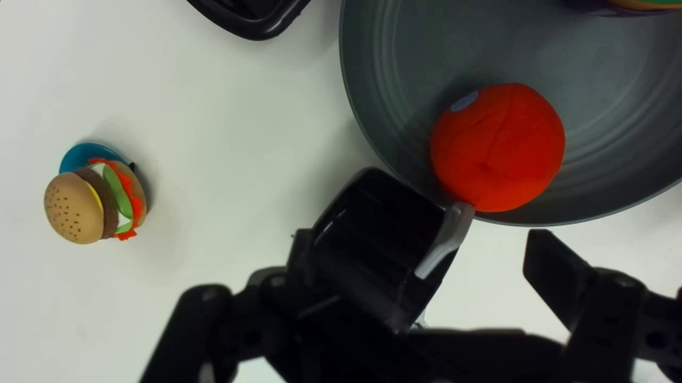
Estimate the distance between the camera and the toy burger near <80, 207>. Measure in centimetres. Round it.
32

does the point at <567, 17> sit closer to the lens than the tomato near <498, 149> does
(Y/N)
N.

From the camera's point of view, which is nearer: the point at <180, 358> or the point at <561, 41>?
point at <180, 358>

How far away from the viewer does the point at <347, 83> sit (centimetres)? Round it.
28

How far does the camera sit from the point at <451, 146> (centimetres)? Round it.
24

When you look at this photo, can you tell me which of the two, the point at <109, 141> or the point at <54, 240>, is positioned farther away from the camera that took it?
point at <54, 240>

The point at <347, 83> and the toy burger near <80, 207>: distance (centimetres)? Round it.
24

